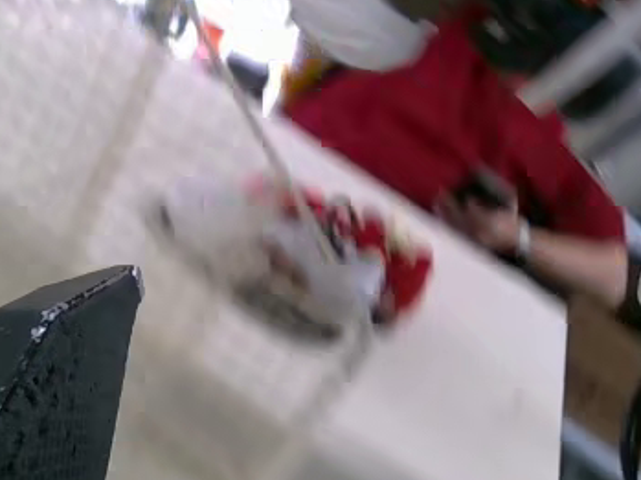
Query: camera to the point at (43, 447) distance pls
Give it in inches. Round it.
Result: 3
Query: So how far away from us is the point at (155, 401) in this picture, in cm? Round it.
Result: 37
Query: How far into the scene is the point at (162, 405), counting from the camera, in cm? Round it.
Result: 37
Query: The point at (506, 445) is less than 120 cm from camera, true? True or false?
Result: True
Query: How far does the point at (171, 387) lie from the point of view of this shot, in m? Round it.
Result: 0.39
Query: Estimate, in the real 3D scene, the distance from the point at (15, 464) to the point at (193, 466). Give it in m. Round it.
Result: 0.30
